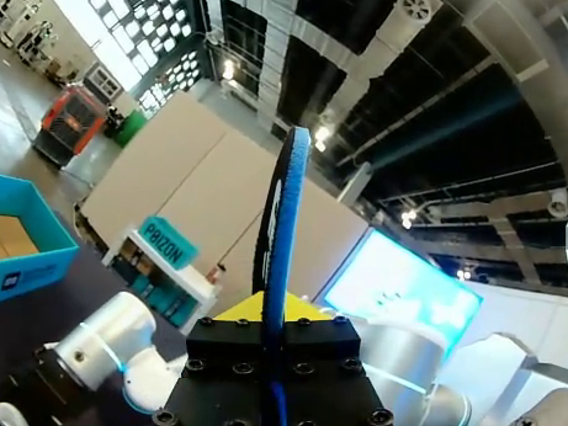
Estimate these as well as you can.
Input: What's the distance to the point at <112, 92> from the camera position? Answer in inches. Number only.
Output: 104.7
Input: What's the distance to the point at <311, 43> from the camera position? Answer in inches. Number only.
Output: 196.4
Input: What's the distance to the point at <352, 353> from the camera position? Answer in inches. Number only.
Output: 3.1
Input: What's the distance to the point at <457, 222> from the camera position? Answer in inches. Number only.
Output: 263.6
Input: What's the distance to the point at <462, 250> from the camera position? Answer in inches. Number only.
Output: 279.7
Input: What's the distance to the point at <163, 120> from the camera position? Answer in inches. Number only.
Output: 90.9
